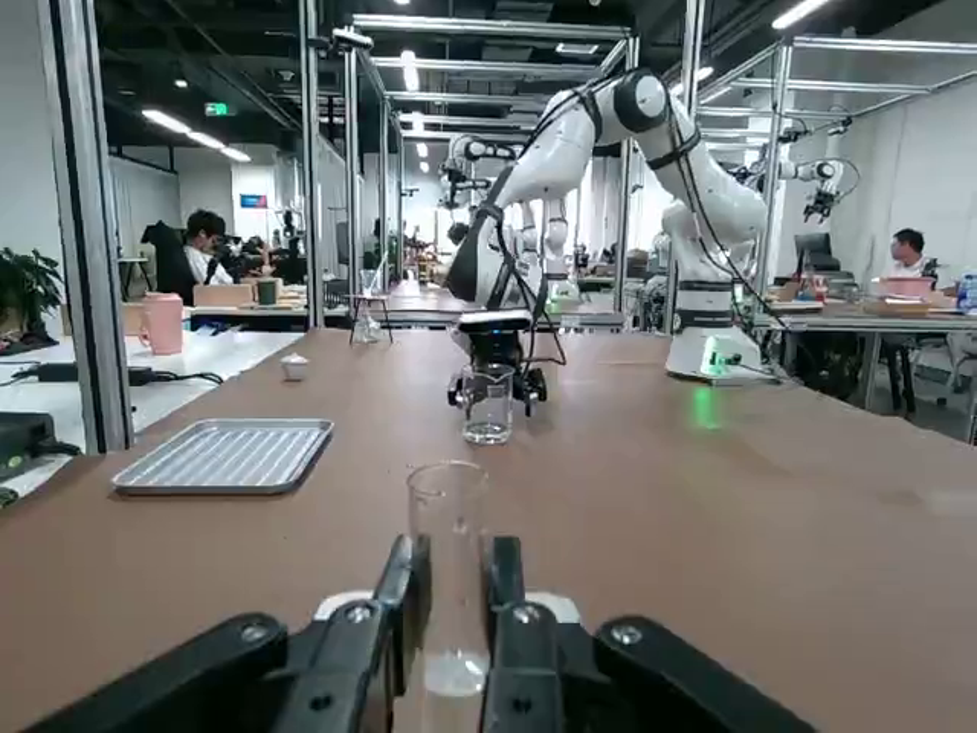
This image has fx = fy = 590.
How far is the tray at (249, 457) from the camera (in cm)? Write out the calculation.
Actual size ≈ 20.3 cm
Edge pixels: (142, 458), (317, 455)
Apparent size = √((317 - 142)² + (458 - 455)²) = 175 px
Depth = focal length · actual size / apparent size = 590 · 20.3 / 175 = 68.4 cm
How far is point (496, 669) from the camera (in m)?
0.09
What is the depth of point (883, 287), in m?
3.00
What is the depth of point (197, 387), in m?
1.12
